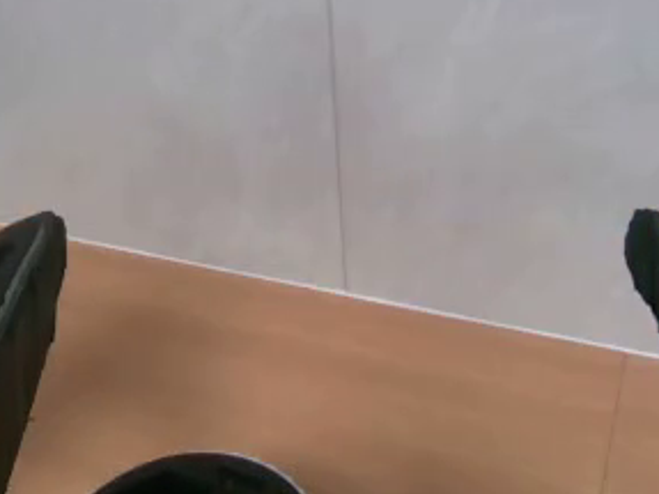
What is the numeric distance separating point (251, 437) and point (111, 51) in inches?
18.19

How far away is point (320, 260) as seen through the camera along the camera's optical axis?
35.00 inches

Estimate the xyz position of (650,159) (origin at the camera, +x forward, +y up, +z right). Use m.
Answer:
(0.685, 0.078, 0.285)

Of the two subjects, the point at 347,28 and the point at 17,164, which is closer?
the point at 347,28

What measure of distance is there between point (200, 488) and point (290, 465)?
0.26 metres

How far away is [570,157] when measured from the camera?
0.71 m

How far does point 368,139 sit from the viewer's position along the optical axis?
0.78 meters

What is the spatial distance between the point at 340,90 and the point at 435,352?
283 mm

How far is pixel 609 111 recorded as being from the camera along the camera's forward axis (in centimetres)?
67.6

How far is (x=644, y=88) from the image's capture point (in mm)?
656

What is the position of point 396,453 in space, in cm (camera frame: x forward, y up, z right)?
(66.8, -18.2, 5.7)

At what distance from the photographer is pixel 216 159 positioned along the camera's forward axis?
0.87m

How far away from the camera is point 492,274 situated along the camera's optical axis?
31.73 inches

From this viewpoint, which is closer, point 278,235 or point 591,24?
point 591,24

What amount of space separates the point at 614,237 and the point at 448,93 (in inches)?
8.00

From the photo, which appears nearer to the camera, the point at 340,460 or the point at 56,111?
the point at 340,460

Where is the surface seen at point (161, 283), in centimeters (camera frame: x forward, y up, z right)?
(92.7, -4.6, -20.8)

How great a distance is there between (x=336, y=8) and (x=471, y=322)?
359 mm

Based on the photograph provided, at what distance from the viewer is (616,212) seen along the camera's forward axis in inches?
28.00

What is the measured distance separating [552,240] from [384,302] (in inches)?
8.04

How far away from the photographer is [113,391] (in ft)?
2.49
